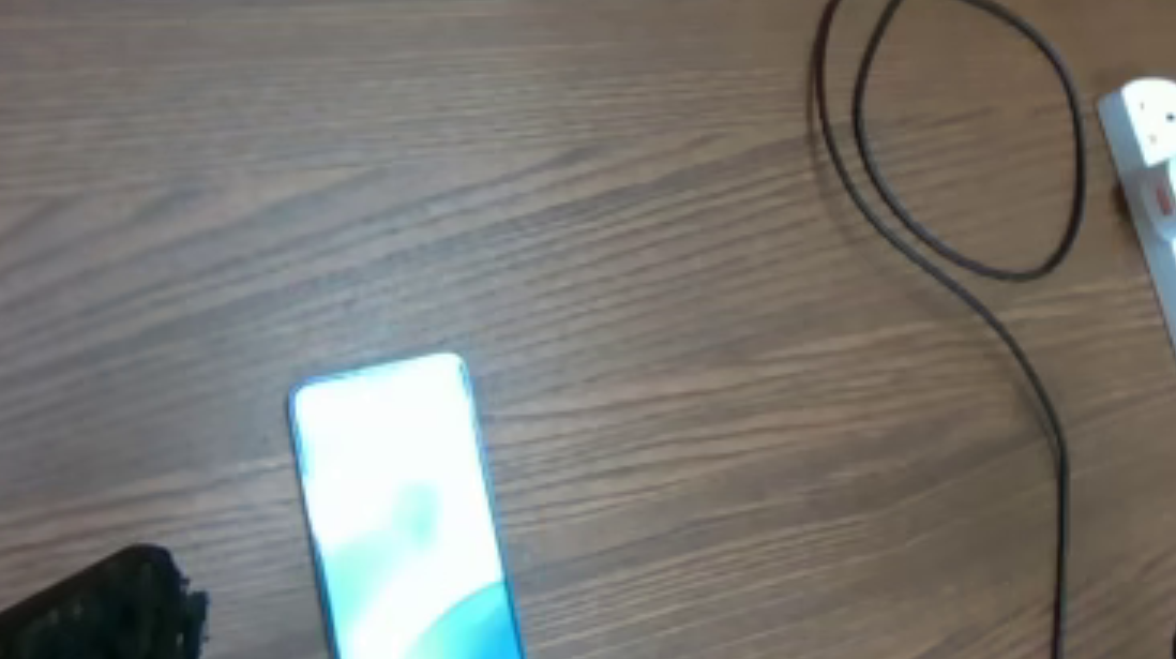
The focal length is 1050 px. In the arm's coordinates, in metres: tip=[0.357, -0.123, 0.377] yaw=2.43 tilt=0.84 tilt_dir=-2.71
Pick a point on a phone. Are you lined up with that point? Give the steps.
Phone: at (419, 602)
Where the gripper would land, going straight down: (301, 556)
Offset right in the image ≈ 0.048 m
Offset up in the image ≈ -0.018 m
Image right, in the arm's axes = (cos(yaw), sin(yaw)) = (cos(2.43), sin(2.43)) = (-0.757, 0.653)
Image up, in the arm's axes = (-sin(yaw), cos(yaw)) = (-0.653, -0.757)
Move = offset right × image right + offset up × image up = 0.048 × (-0.757, 0.653) + (-0.018) × (-0.653, -0.757) = (-0.025, 0.045) m
Goal = tip + move = (0.357, -0.123) + (-0.025, 0.045) = (0.332, -0.078) m
Length of the move = √((-0.025)² + 0.045²) = 0.051 m
Lined up (within 0.02 m)? 0.051 ≥ 0.02, so no
